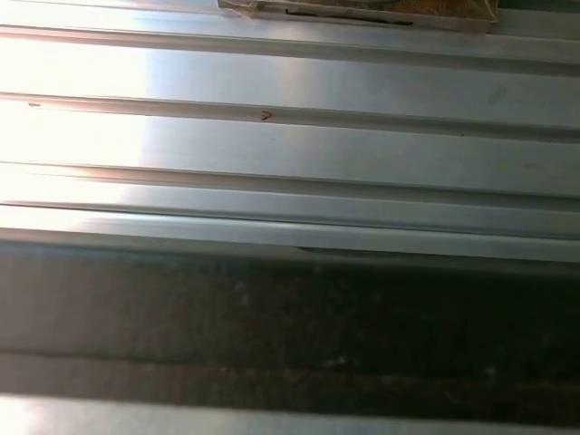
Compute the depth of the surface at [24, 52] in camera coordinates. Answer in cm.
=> It's 20.5 centimeters away.
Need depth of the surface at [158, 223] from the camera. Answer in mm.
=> It's 208 millimeters away.
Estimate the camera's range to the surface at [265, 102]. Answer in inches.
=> Estimated at 8.1 inches.
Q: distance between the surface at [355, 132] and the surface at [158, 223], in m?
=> 0.125 meters or so.
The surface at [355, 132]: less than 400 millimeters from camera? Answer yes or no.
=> Yes.
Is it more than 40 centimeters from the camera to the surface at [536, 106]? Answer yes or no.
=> No.
